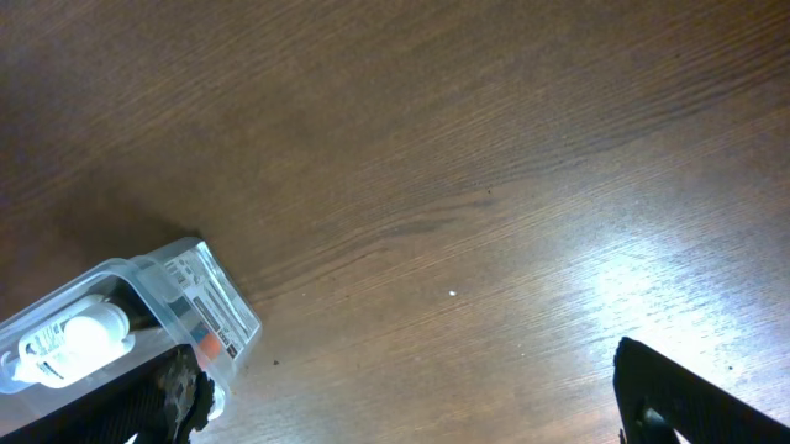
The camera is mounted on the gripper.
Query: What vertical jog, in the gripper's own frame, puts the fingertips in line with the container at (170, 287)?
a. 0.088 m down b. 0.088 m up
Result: a
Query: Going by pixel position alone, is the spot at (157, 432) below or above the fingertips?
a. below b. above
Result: a
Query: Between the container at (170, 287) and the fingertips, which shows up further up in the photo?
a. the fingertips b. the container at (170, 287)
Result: b
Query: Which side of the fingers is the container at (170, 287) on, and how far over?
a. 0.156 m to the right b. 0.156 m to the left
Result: b
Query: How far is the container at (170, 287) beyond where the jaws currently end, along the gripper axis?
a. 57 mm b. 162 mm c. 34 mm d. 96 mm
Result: b
